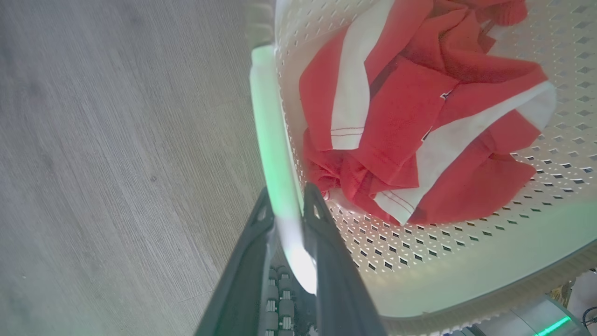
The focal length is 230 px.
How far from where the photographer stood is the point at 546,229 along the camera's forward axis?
0.565 feet

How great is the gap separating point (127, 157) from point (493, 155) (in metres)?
0.479

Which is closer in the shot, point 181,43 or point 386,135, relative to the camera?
point 386,135

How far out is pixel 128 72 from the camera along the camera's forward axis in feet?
1.150

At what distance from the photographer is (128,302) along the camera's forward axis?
403 millimetres

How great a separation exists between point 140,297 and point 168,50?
17.13 inches

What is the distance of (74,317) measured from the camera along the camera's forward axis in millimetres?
395

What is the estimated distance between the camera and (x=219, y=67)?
0.364m

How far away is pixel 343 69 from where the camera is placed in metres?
0.168

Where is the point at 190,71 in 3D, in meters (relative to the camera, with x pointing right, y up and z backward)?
(-0.169, 0.144, -0.360)

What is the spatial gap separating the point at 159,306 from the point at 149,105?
363mm

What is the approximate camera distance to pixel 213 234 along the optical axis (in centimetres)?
40.5

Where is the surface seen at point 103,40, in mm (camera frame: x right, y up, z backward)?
(-300, 189, -342)

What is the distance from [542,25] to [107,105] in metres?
0.544

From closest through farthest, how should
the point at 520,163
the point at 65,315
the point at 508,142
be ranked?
the point at 508,142, the point at 520,163, the point at 65,315

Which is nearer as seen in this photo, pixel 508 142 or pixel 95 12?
pixel 508 142

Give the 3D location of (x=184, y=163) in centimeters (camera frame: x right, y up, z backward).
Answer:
(-18.7, -0.3, -38.0)

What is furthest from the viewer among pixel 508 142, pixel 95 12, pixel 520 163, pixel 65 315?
pixel 65 315

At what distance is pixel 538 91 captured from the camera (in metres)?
0.130

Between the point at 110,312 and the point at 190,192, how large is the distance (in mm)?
278

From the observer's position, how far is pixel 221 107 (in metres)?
0.373

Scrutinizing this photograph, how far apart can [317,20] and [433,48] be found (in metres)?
0.087

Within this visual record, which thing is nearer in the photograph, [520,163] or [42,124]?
[520,163]
